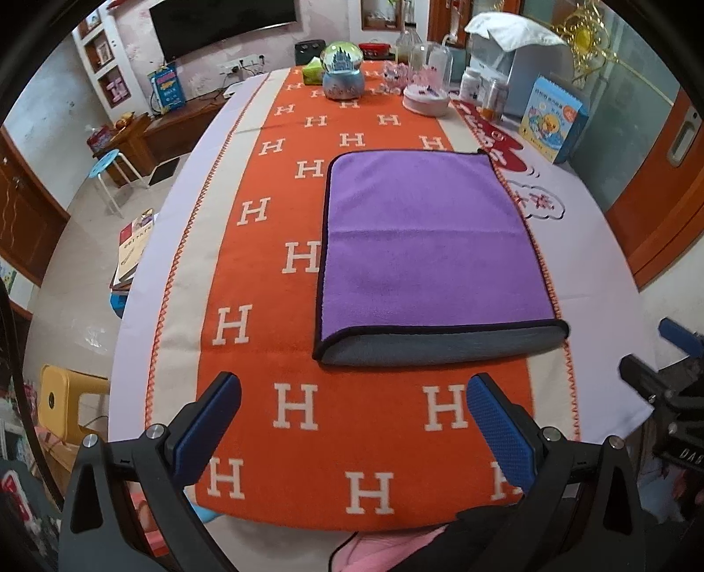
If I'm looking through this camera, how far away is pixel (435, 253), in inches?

In camera coordinates, pixel (435, 253) has a depth of 12.4 inches.

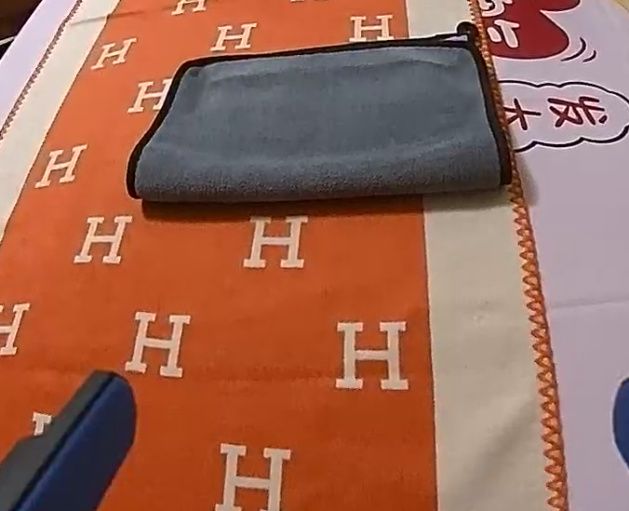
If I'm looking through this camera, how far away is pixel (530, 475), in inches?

In camera coordinates, pixel (530, 475) has a depth of 11.5 inches.

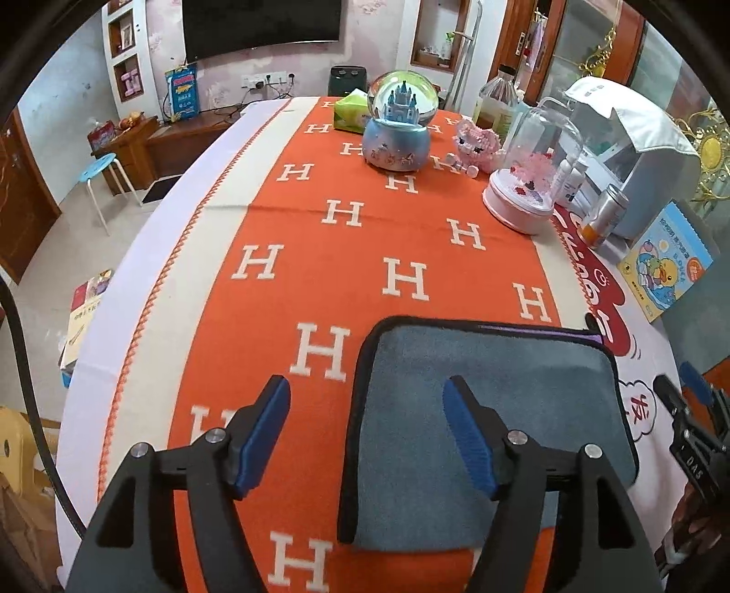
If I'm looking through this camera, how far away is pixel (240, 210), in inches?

In camera coordinates, pixel (240, 210) has a depth of 12.2 inches.

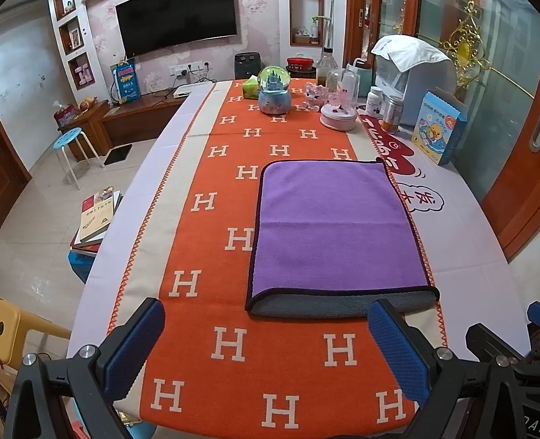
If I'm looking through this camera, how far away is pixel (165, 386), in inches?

In camera coordinates, pixel (165, 386) has a depth of 9.7 inches.

